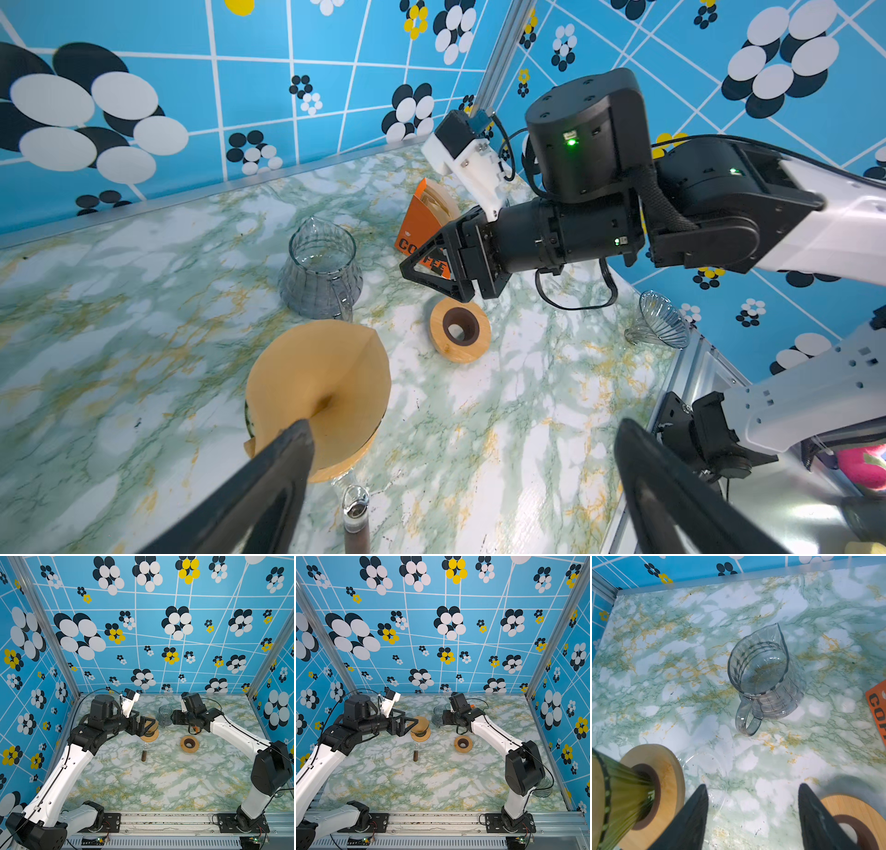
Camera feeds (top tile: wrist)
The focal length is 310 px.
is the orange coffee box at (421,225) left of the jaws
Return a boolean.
True

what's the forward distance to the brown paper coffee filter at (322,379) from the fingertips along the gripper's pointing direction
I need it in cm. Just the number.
13.2

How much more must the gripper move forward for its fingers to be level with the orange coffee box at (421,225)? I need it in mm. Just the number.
399

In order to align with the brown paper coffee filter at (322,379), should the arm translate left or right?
left

